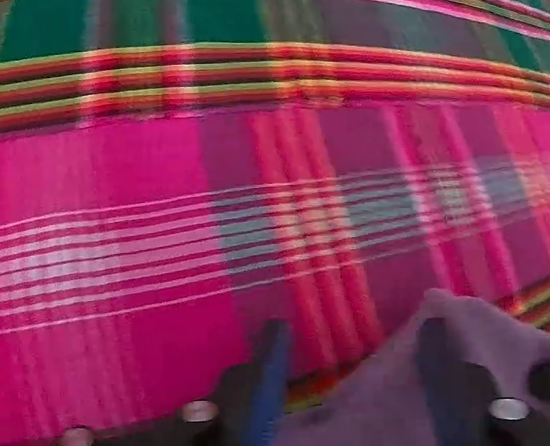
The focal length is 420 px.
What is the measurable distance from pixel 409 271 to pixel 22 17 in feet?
0.617

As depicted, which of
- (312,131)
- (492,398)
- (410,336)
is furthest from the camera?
(312,131)

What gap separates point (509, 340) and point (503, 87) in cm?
15.8

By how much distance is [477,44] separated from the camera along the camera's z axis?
8.67 inches

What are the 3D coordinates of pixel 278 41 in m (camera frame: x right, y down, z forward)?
(-0.001, -0.077, 0.169)

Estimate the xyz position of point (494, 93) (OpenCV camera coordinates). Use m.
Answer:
(0.121, -0.075, 0.207)

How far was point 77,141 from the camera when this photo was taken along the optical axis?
0.130m

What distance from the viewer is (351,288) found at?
14.3 centimetres

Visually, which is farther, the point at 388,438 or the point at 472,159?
the point at 472,159

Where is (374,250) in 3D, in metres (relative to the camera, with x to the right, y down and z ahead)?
(0.036, 0.010, 0.151)

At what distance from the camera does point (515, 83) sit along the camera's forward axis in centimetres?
21.9

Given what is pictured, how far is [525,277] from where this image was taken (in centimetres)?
16.9

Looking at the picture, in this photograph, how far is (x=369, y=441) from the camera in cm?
10.5

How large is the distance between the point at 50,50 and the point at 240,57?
0.078m

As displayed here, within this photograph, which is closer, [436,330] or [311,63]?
[436,330]

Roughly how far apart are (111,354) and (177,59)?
0.107 m

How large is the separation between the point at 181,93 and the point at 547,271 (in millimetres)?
185

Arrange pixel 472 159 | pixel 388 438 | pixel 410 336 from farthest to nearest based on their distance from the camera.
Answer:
pixel 472 159 > pixel 410 336 > pixel 388 438

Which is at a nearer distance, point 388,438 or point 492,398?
point 492,398

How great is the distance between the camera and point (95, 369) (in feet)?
0.365

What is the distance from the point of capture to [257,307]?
0.433 ft

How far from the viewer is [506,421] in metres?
0.065

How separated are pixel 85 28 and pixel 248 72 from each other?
71 mm
